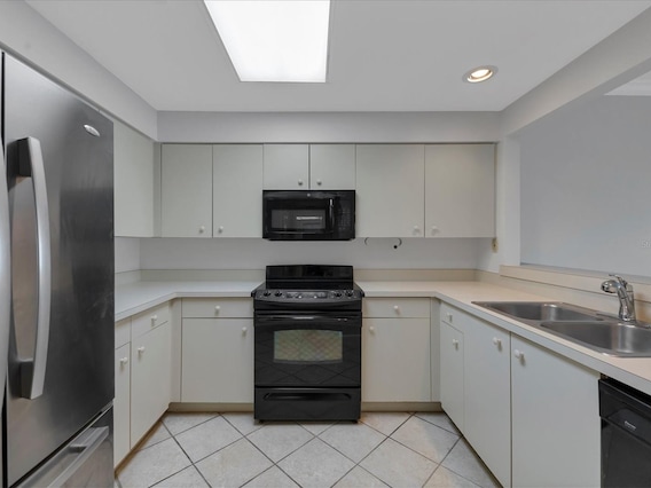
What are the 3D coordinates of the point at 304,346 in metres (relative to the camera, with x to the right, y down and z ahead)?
(-0.16, 0.73, 2.08)

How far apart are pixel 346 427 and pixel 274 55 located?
95.5 inches

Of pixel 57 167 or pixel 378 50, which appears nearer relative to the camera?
pixel 57 167

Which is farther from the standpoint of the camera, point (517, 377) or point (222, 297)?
point (222, 297)

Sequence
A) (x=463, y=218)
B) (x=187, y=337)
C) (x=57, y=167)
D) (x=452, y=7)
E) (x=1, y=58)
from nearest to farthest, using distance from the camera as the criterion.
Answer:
(x=1, y=58) < (x=57, y=167) < (x=452, y=7) < (x=187, y=337) < (x=463, y=218)

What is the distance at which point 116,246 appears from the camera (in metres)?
2.27

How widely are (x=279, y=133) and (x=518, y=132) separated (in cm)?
184

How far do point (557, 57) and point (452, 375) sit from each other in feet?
6.47

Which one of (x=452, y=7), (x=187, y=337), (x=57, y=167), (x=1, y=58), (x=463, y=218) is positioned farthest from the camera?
(x=463, y=218)

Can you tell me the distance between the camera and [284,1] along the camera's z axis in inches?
52.2

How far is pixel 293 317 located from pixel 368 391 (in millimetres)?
777

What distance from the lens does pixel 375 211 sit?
2.44 metres

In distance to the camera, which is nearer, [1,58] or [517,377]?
[1,58]

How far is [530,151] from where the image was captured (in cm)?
263

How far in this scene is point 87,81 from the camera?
156cm

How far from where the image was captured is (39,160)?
2.28 ft

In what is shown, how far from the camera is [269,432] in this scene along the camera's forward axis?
1.95 meters

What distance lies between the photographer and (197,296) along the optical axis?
2.09 m

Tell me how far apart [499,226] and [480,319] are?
112 centimetres

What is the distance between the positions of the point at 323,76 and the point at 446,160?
4.04 ft

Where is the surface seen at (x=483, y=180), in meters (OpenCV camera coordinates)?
(1.30, -0.53, 2.48)

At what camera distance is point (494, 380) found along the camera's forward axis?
1.53m

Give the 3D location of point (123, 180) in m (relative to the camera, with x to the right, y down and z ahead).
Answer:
(-1.37, -0.43, 1.94)
